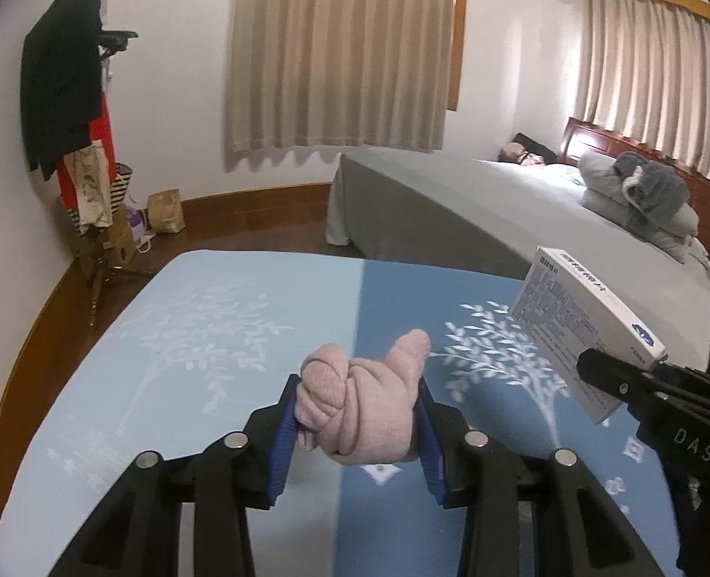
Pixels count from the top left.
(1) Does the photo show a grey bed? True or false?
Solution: true
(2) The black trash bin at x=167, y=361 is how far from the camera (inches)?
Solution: I'd need a view that shows the black trash bin, and this one doesn't.
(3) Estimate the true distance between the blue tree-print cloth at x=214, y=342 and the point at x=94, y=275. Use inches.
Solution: 54.7 inches
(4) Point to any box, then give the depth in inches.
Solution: x=587, y=326, 5.3 inches
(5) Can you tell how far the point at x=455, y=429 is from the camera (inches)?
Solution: 3.1 inches
